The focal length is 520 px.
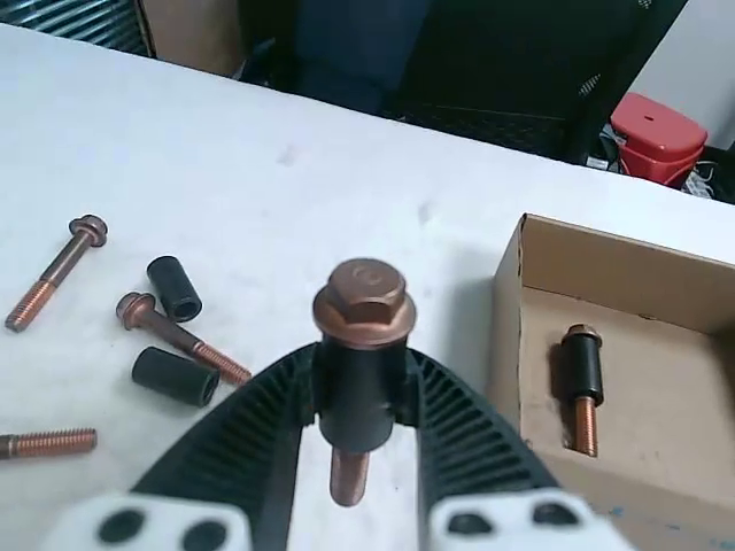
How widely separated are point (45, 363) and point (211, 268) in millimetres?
95

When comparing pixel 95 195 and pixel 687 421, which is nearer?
pixel 687 421

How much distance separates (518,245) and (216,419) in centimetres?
21.6

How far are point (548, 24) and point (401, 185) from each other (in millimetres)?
252

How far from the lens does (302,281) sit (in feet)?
0.993

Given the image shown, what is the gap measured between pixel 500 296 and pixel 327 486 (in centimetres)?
13.7

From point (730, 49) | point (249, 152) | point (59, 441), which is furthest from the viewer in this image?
point (730, 49)

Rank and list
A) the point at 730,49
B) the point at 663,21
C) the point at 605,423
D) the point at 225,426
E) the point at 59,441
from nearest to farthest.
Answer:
1. the point at 225,426
2. the point at 59,441
3. the point at 605,423
4. the point at 663,21
5. the point at 730,49

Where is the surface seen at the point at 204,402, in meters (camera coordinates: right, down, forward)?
(-0.070, 0.060, 0.233)

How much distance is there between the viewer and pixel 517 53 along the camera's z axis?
517 mm

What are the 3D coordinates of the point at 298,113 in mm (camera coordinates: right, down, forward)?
(-55, -131, 444)

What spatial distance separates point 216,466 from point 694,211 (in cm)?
43.1

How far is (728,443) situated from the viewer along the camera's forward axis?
0.259 meters

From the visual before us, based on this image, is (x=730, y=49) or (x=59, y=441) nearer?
(x=59, y=441)

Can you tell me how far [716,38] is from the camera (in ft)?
3.470

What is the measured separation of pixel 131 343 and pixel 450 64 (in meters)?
0.412

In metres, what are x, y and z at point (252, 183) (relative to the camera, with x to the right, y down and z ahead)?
(-0.078, -0.059, 0.366)

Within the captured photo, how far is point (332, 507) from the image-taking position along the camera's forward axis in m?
0.212

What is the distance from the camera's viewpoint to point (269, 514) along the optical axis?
8.1 centimetres

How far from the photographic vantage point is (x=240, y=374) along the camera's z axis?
0.246 m

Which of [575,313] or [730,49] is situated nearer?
[575,313]

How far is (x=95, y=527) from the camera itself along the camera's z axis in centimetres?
6.9

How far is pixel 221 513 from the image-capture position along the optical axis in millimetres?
73
